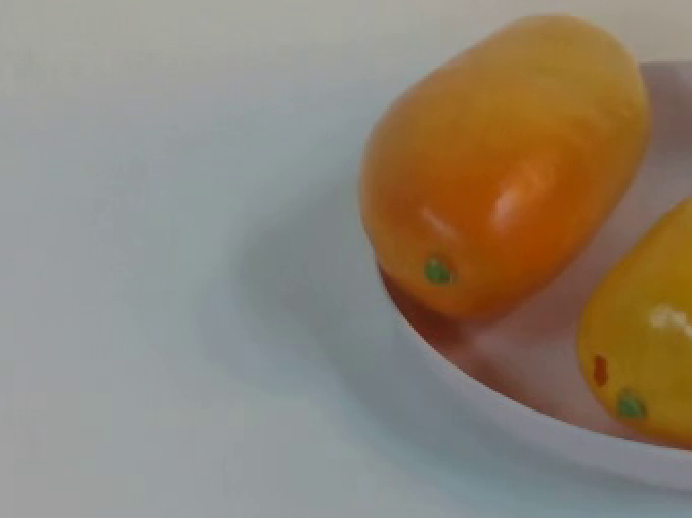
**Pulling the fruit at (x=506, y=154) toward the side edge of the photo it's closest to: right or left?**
Right

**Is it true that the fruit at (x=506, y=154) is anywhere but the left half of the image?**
Yes

